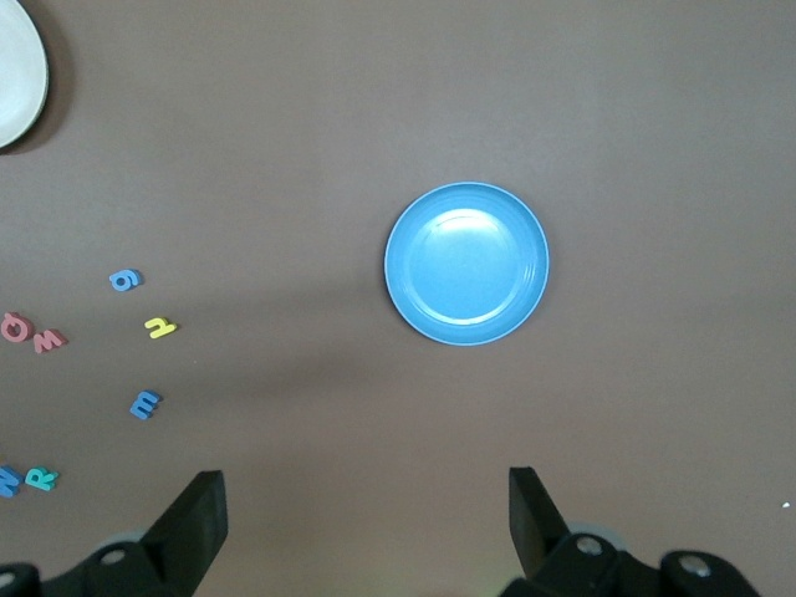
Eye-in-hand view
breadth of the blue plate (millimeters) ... 195
